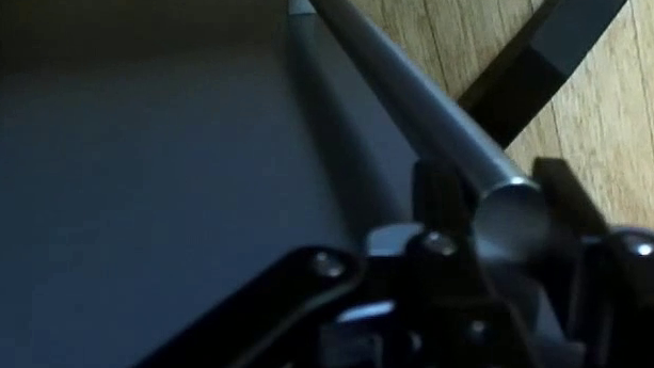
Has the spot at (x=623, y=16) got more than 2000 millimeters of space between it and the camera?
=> no
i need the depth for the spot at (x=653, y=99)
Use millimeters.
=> 1093
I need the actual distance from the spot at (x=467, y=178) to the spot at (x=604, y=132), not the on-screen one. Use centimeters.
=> 101.2
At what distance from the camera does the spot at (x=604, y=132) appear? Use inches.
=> 43.4
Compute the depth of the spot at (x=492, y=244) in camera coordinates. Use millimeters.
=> 157
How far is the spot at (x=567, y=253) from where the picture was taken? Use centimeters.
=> 13.7
